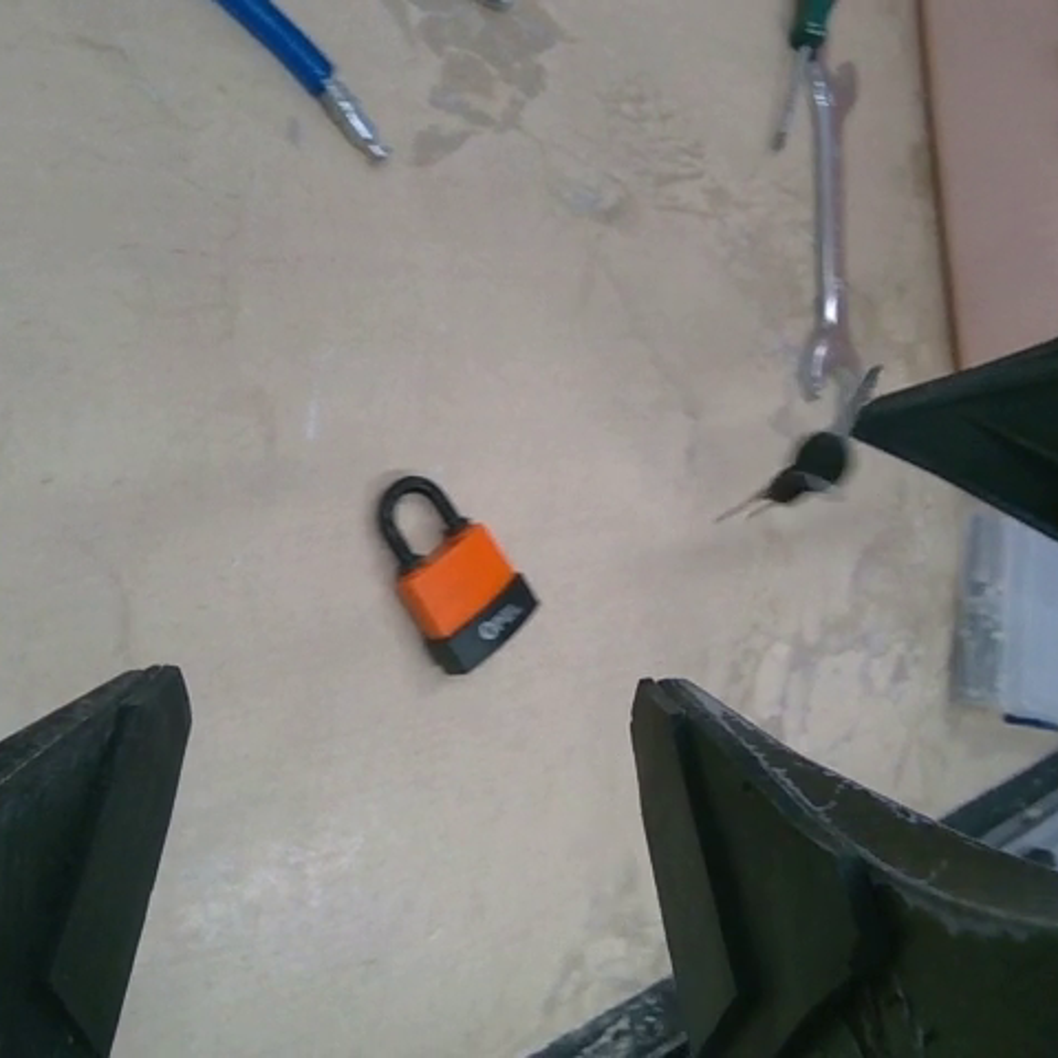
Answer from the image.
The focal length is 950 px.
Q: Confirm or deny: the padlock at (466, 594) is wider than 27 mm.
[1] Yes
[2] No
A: [1] Yes
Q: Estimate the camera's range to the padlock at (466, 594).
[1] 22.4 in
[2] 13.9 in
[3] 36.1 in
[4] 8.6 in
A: [2] 13.9 in
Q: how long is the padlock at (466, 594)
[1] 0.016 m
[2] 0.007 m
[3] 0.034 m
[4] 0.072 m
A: [4] 0.072 m
